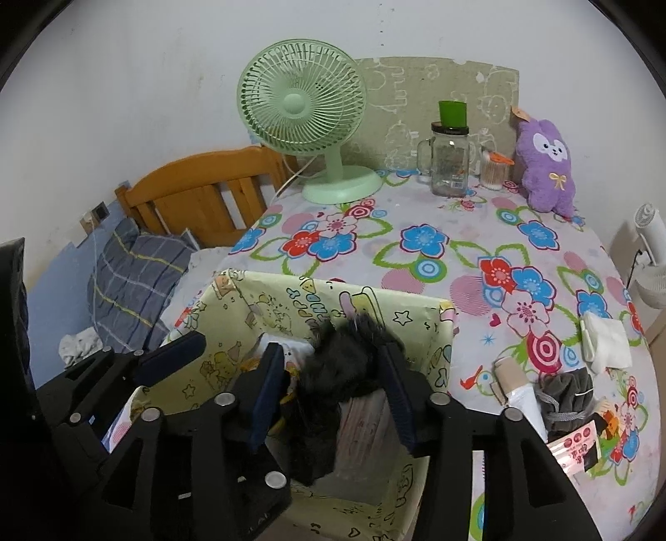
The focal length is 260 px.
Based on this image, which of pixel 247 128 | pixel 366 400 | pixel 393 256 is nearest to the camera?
pixel 366 400

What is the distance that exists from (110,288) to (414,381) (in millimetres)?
1076

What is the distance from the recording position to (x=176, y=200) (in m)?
0.81

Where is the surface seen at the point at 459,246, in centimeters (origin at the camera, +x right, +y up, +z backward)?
(18.6, 5.5, -33.6)

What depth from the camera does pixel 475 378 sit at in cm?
20.4

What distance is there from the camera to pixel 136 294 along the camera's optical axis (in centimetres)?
69.7

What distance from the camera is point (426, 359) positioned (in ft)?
0.57

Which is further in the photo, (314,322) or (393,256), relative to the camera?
(393,256)

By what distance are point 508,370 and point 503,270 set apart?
158 millimetres

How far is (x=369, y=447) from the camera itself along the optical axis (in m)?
0.16

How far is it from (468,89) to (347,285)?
540 millimetres

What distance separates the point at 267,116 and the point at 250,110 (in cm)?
4.1

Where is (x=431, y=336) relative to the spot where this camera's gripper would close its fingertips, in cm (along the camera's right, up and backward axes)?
(7.0, 0.0, -4.2)

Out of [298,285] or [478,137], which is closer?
[298,285]

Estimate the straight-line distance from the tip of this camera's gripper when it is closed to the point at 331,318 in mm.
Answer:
76

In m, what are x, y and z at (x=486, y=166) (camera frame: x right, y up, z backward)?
(0.327, 0.248, -0.423)

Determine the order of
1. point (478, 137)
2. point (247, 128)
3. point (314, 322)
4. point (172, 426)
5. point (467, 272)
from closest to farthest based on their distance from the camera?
point (172, 426), point (314, 322), point (467, 272), point (247, 128), point (478, 137)

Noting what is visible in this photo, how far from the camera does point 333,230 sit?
417mm

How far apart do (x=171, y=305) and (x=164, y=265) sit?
0.36m

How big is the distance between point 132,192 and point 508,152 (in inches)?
53.69

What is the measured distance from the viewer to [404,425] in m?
0.08

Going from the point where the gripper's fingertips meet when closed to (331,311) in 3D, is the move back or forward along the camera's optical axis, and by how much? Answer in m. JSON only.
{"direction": "forward", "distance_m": 0.071}

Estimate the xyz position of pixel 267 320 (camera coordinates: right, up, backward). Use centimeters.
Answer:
(-6.3, -3.5, -24.8)

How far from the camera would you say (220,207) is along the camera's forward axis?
78.5 centimetres

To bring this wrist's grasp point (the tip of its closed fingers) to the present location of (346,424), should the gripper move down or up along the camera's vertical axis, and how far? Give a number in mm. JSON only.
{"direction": "down", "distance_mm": 72}

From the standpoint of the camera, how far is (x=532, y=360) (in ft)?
0.65

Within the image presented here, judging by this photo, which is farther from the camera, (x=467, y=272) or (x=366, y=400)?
(x=467, y=272)
